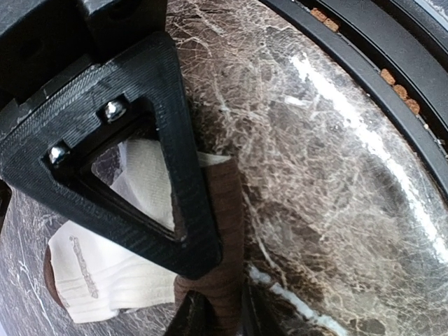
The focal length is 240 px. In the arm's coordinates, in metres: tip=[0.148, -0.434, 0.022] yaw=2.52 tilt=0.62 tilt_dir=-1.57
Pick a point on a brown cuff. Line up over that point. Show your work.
Brown cuff: at (225, 210)
Going straight down, the gripper lands at: (223, 296)
Offset right in the image ≈ 0.005 m
Offset up in the image ≈ 0.038 m
Image right, in the arm's axes = (cos(yaw), sin(yaw)) = (cos(2.52), sin(2.52)) = (-0.813, 0.582)
Image up, in the arm's axes = (-sin(yaw), cos(yaw)) = (-0.582, -0.813)
Move = offset right × image right + offset up × image up = 0.005 × (-0.813, 0.582) + 0.038 × (-0.582, -0.813) = (-0.026, -0.028) m
Goal = tip + move = (0.148, -0.434) + (-0.026, -0.028) = (0.122, -0.462) m
Length of the move = √((-0.026)² + (-0.028)²) = 0.038 m
Lined up before the move (within 0.02 m)? 0.038 ≥ 0.02, so no
